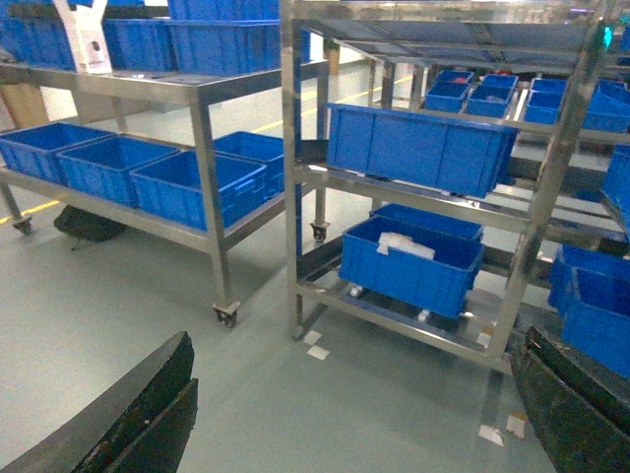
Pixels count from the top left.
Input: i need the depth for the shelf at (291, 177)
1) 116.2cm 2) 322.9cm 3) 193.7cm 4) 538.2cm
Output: 1) 116.2cm
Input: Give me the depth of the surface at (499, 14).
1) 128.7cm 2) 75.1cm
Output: 2) 75.1cm
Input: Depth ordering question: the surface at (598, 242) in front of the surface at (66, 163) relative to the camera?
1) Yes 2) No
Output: 1) Yes
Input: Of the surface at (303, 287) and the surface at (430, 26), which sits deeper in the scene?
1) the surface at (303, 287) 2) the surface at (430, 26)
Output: 1) the surface at (303, 287)
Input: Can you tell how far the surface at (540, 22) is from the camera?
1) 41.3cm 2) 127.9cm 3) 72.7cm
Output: 3) 72.7cm
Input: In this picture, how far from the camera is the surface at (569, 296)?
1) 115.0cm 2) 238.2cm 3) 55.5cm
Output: 1) 115.0cm
